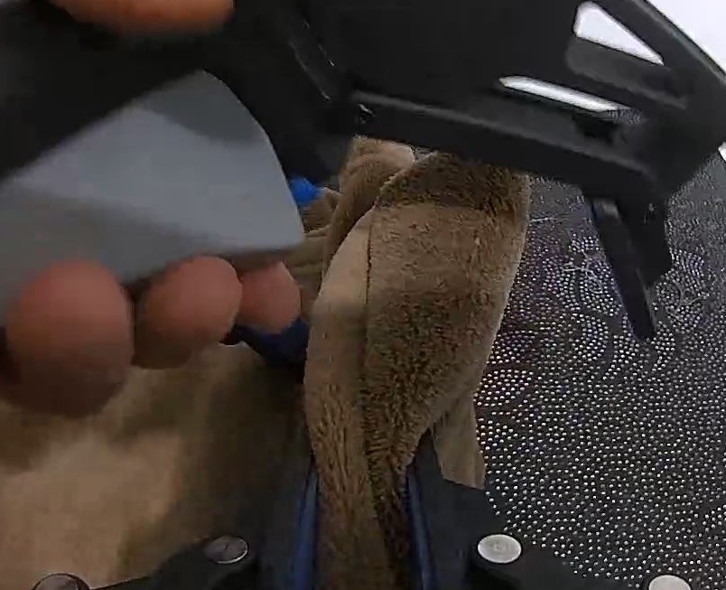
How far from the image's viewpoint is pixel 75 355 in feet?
0.21

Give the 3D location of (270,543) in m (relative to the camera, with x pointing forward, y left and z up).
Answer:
(0.080, 0.014, -0.039)

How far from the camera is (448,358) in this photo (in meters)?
0.11

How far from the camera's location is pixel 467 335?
0.12 metres

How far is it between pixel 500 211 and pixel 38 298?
10.0 cm

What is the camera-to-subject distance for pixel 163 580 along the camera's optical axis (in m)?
0.07

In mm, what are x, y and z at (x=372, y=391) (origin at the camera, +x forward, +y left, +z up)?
(108, -2, -19)

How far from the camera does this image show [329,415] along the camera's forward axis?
0.350 ft

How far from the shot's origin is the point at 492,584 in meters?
0.07

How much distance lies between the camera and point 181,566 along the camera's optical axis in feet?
0.24

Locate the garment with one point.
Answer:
(407,295)

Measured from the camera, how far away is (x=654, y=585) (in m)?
0.07
